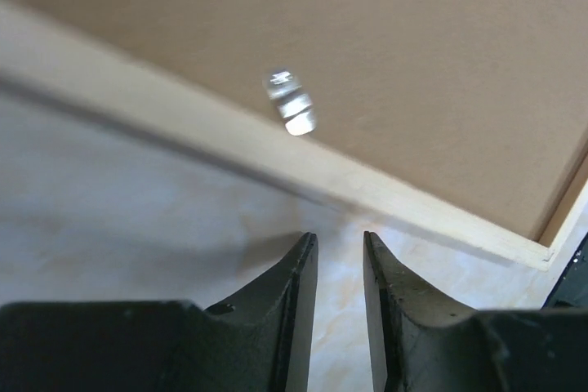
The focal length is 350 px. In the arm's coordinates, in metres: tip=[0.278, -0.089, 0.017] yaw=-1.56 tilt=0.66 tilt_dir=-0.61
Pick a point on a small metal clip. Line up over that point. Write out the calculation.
Small metal clip: at (291, 100)
Spot straight below the gripper: (331, 232)
Gap right in the picture ~ -0.018 m
Gap up in the picture ~ 0.058 m
Picture right, in the arm's axes = (cos(yaw), sin(yaw)) = (cos(-1.56), sin(-1.56)) = (0.011, -1.000)
Picture up, in the arm's axes = (-sin(yaw), cos(yaw)) = (1.000, 0.011)
Move = gap right * picture right + gap up * picture up = -0.018 * (0.011, -1.000) + 0.058 * (1.000, 0.011) = (0.058, 0.019) m
Target = tip + move = (0.278, -0.089) + (0.058, 0.019) = (0.336, -0.070) m
Length of the move = sqrt(0.058**2 + 0.019**2) = 0.061 m
Lined up to begin with (within 0.02 m)? 0.061 >= 0.02, so no
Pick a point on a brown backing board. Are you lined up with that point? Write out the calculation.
Brown backing board: at (457, 91)
Spot straight below the gripper: (331, 232)
Gap right in the picture ~ 0.059 m
Gap up in the picture ~ 0.059 m
Picture right, in the arm's axes = (cos(yaw), sin(yaw)) = (cos(-1.56), sin(-1.56)) = (0.011, -1.000)
Picture up, in the arm's axes = (-sin(yaw), cos(yaw)) = (1.000, 0.011)
Move = gap right * picture right + gap up * picture up = 0.059 * (0.011, -1.000) + 0.059 * (1.000, 0.011) = (0.060, -0.058) m
Target = tip + move = (0.278, -0.089) + (0.060, -0.058) = (0.338, -0.147) m
Length of the move = sqrt(0.060**2 + (-0.058)**2) = 0.083 m
Lined up (within 0.02 m)? 0.083 >= 0.02, so no
